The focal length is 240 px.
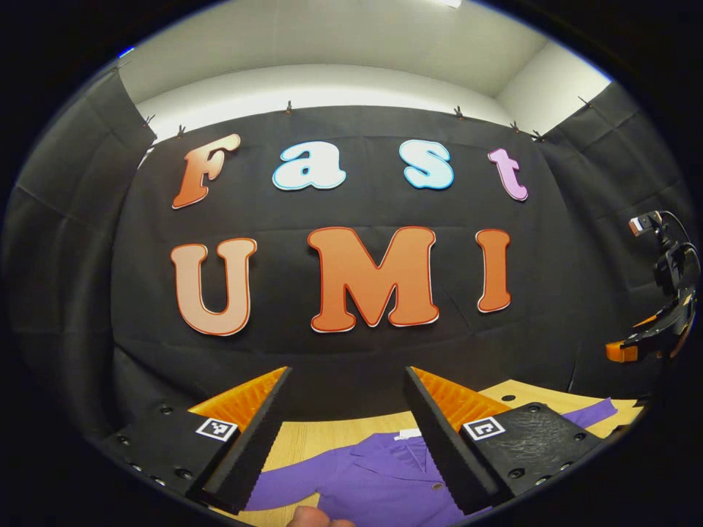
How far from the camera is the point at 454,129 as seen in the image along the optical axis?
80.2 centimetres

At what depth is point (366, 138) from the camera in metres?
0.76

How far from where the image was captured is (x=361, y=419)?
25.85 inches

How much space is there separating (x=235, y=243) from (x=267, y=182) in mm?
255

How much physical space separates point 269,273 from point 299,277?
9.4 cm

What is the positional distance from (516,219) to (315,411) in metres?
1.12

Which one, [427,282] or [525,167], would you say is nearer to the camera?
[427,282]

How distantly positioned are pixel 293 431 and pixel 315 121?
1293 mm

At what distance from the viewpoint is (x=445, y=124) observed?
804 millimetres

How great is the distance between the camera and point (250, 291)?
658mm

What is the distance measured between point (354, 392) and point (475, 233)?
740 mm

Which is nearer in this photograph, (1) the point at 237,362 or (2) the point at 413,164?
(1) the point at 237,362

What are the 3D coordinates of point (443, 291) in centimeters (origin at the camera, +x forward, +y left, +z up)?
(70.5, -29.5, -10.1)

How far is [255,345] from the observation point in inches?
25.30

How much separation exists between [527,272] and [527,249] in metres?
0.11

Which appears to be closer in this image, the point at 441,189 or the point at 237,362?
the point at 237,362

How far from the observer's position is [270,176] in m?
0.71

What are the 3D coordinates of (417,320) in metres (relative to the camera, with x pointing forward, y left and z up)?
(0.682, -0.203, -0.197)

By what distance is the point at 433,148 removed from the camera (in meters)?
0.77

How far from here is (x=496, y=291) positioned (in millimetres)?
721

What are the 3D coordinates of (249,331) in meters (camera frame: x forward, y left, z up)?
(0.646, 0.315, -0.236)
